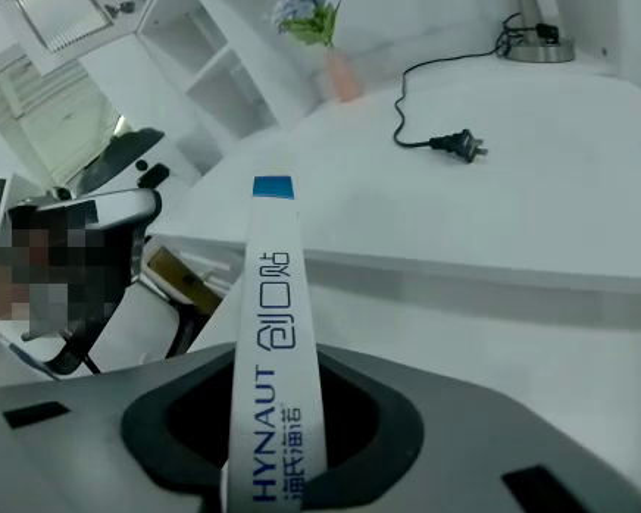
Estimate how far from the lens the slim white box at (274, 329) is.
A) 1.9 inches
B) 3.3 inches
B

Compute the depth of the point at (449, 191) in camera coordinates.
A) 6.6 inches
B) 30.0 inches
C) 3.1 inches
D) 14.1 inches
A

Estimate the distance from the camera to the point at (233, 177).
A) 17.1 inches
B) 31.8 inches
C) 9.1 inches
D) 4.9 inches
A

The point at (334, 80) nearer to the lens than the point at (450, 119)?
A) Yes
B) No
B

What's the z-distance of the point at (216, 332) from the camera?
A) 9.7 inches
B) 17.0 inches
A

Which is farther away in this picture, the point at (363, 259) or the point at (399, 354)?
A) the point at (399, 354)
B) the point at (363, 259)
A

How far from the point at (449, 191) is the point at (363, 259)?
A) 15.1 inches
B) 5.7 inches
C) 3.5 inches
D) 9.3 inches
C

I need the actual distance from the slim white box at (274, 329) to the point at (399, 354), not the on-screen one.
A) 11.5 inches
B) 7.7 inches
C) 3.5 inches
D) 5.2 inches
B

